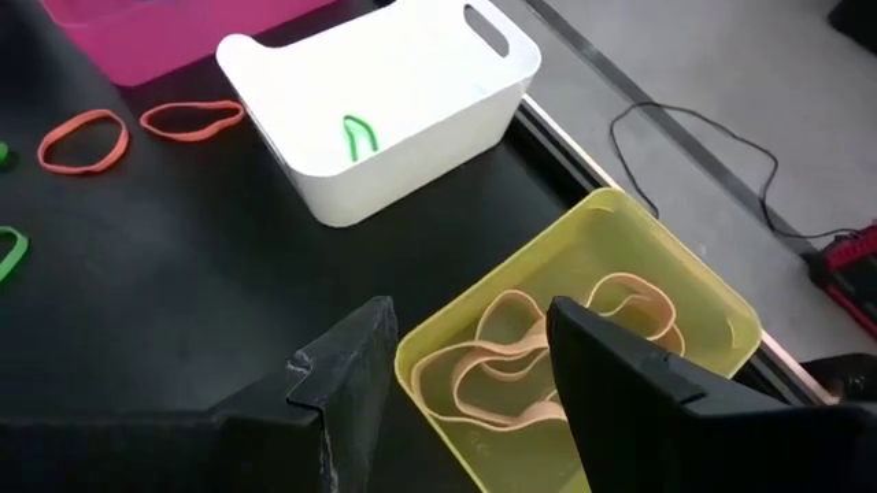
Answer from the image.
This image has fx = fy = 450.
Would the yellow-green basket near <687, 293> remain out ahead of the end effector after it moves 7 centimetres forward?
yes
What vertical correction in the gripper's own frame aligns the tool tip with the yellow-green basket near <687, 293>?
Move 73 millimetres down.
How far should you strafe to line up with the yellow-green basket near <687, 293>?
I'd say 148 millimetres right.
